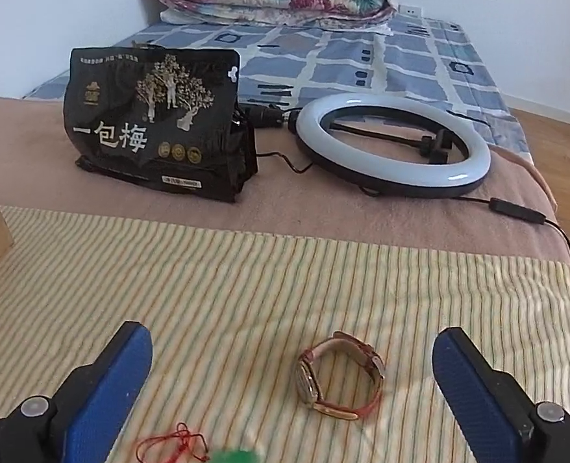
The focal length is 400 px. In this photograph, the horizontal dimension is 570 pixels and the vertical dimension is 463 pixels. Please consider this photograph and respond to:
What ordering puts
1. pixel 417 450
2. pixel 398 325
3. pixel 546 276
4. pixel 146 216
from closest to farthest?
pixel 417 450
pixel 398 325
pixel 546 276
pixel 146 216

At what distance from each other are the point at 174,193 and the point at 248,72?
1.374ft

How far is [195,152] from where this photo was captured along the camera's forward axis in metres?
0.379

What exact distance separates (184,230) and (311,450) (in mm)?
227

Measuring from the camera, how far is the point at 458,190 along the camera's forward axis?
406mm

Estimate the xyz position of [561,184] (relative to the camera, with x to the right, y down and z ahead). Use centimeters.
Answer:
(88.2, -14.2, 104.7)

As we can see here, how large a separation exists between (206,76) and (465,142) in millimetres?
333

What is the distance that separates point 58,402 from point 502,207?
1.442 ft

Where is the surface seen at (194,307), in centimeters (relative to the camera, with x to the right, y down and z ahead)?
(-7.1, 6.0, 30.5)

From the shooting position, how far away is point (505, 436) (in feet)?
0.220

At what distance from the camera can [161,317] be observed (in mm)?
296

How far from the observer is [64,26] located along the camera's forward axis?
781mm

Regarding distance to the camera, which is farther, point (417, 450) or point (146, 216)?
point (146, 216)

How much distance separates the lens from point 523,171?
0.470 metres

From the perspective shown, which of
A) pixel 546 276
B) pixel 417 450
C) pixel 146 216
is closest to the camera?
pixel 417 450

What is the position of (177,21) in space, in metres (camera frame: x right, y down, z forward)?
(-0.329, -0.635, 1.067)

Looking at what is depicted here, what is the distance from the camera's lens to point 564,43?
3.874 feet

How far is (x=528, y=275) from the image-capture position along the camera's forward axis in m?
0.327

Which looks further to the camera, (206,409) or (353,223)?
(353,223)

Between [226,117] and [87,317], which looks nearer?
[87,317]

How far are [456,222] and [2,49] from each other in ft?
2.919

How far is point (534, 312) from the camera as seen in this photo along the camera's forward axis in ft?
0.962

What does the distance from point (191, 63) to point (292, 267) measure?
8.43 inches
